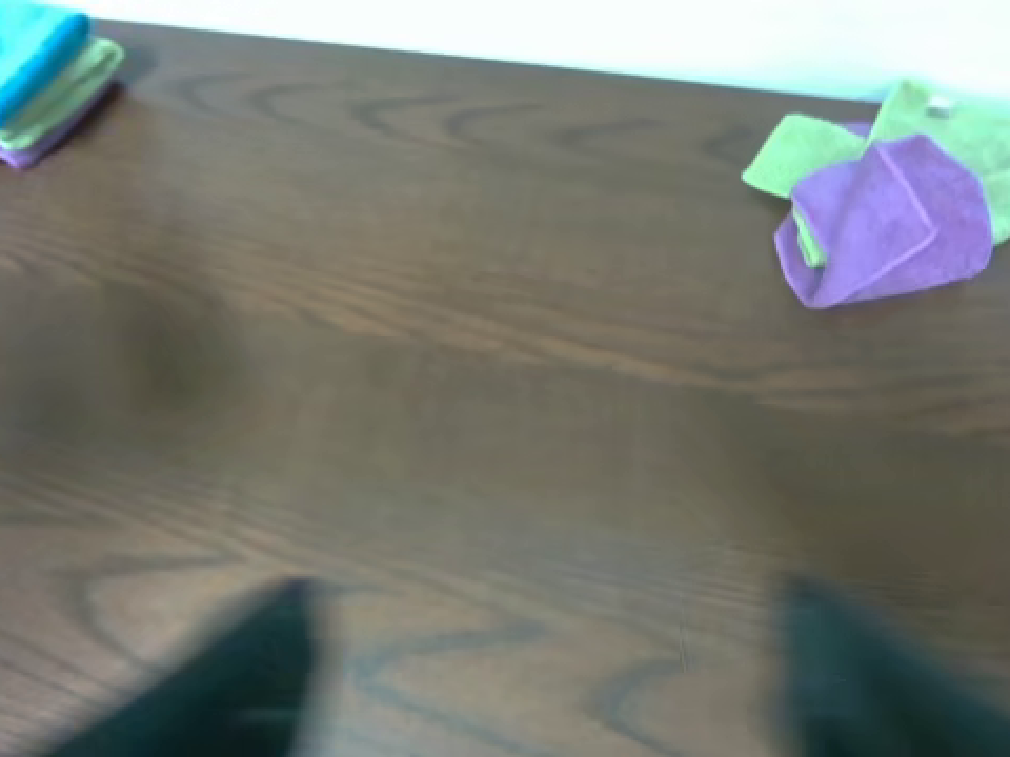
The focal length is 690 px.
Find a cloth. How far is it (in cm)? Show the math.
Location: (889, 207)
Endpoints: (867, 151), (895, 294)
Size in the image = √((895 − 867)² + (294 − 151)²) = 146 px
Actual size ≈ 11.3 cm
Depth = focal length × actual size ÷ size in the image = 690 × 11.3 ÷ 146 = 53.4 cm
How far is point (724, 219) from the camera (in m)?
0.562
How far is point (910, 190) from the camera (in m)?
0.503
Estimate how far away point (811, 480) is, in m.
0.440
